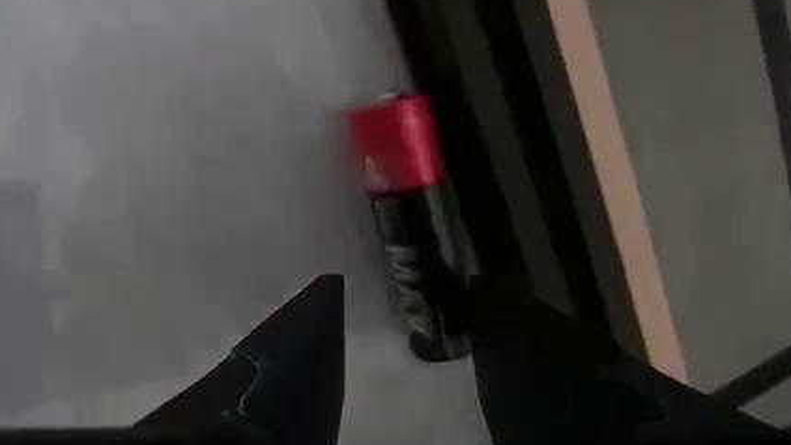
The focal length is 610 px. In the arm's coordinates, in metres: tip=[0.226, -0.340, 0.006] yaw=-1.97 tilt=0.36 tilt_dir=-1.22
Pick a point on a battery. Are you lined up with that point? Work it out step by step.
Battery: at (408, 245)
Where the gripper would land: (391, 289)
Error right in the picture: about 0.002 m
Error up in the picture: about 0.008 m
Picture right, in the arm's axes = (cos(yaw), sin(yaw)) = (cos(-1.97), sin(-1.97)) = (-0.389, -0.921)
Picture up, in the arm's axes = (-sin(yaw), cos(yaw)) = (0.921, -0.389)
Move = error right * picture right + error up * picture up = 0.002 * (-0.389, -0.921) + 0.008 * (0.921, -0.389) = (0.007, -0.005) m
Goal = tip + move = (0.226, -0.340) + (0.007, -0.005) = (0.233, -0.345) m
Length of the move = sqrt(0.007^2 + (-0.005)^2) = 0.009 m
Lined up (within 0.02 m)? 0.009 < 0.02, so yes
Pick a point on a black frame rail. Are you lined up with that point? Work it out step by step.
Black frame rail: at (462, 79)
Where the gripper would land: (391, 289)
Error right in the picture: about 0.012 m
Error up in the picture: about 0.039 m
Picture right, in the arm's axes = (cos(yaw), sin(yaw)) = (cos(-1.97), sin(-1.97)) = (-0.389, -0.921)
Picture up, in the arm's axes = (-sin(yaw), cos(yaw)) = (0.921, -0.389)
Move = error right * picture right + error up * picture up = 0.012 * (-0.389, -0.921) + 0.039 * (0.921, -0.389) = (0.031, -0.026) m
Goal = tip + move = (0.226, -0.340) + (0.031, -0.026) = (0.257, -0.366) m
Length of the move = sqrt(0.031^2 + (-0.026)^2) = 0.040 m
Lined up (within 0.02 m)? 0.040 >= 0.02, so no
